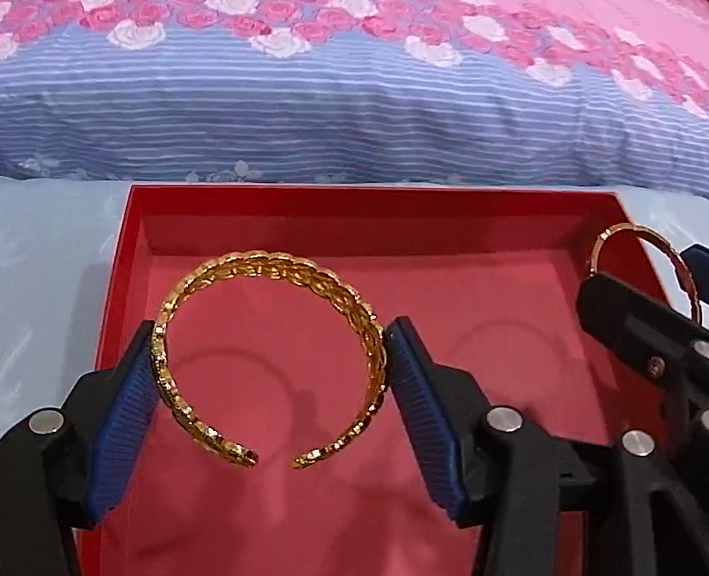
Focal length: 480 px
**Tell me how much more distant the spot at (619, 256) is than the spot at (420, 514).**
about 4.5 cm

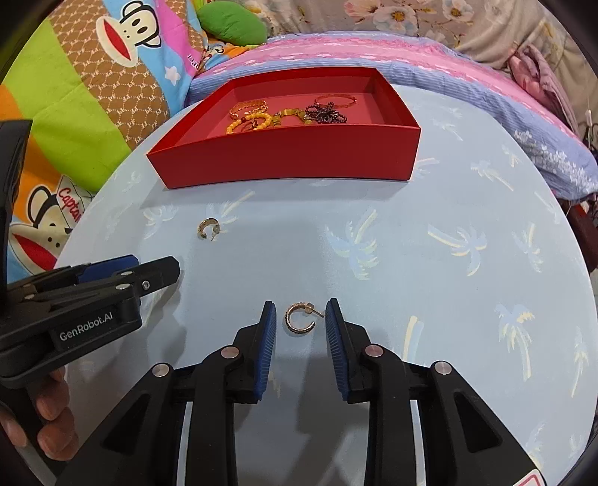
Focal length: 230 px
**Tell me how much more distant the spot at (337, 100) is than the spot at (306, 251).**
about 13.6 cm

